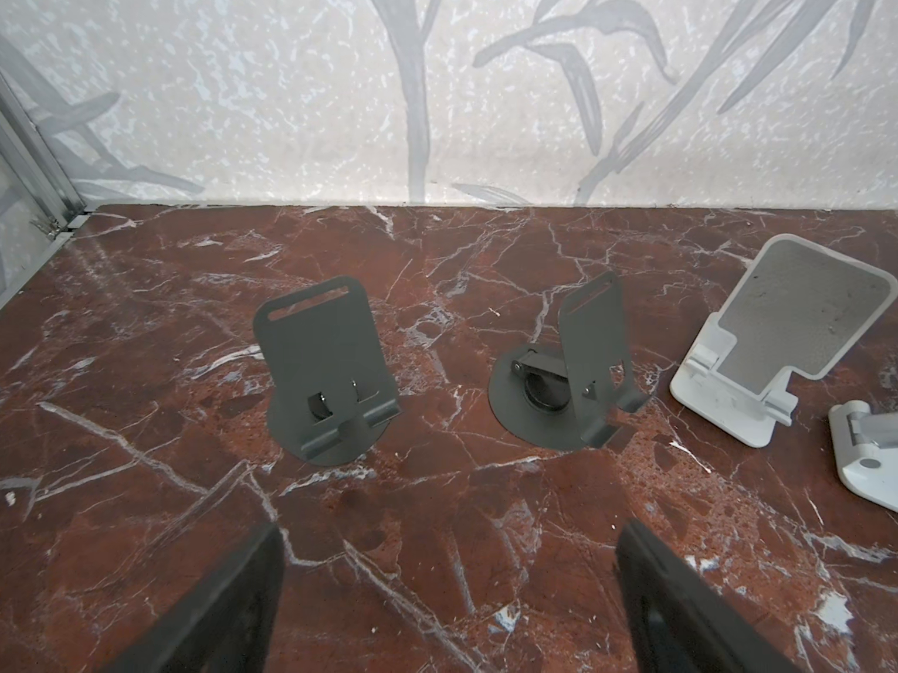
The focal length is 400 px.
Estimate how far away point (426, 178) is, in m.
0.461
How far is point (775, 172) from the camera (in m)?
0.491
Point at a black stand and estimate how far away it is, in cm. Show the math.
Position in the image: (333, 407)
Edge pixels: (274, 392), (383, 356)
Size in pixels = √((383 − 274)² + (392 − 356)²) = 115 px
Actual size ≈ 5.9 cm
Depth = focal length × actual size ÷ size in pixels = 400 × 5.9 ÷ 115 = 20.5 cm
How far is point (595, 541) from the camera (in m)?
0.222
